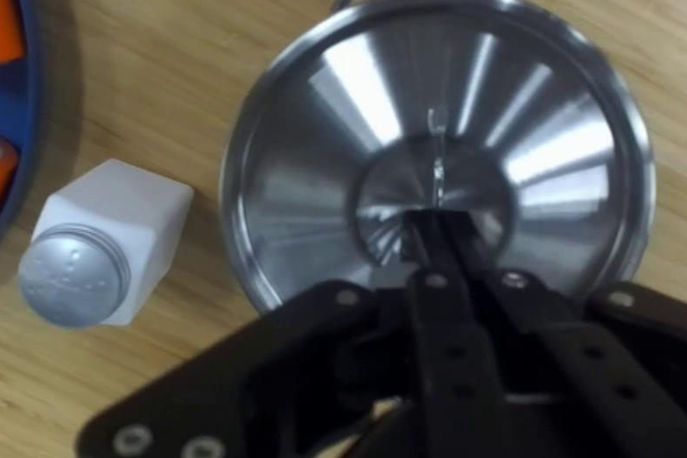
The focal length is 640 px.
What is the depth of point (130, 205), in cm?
20.4
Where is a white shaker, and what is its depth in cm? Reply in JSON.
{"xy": [108, 236], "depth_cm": 18.7}
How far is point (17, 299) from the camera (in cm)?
26.4
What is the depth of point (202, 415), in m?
0.09
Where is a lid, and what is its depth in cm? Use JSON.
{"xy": [301, 165], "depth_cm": 18.8}
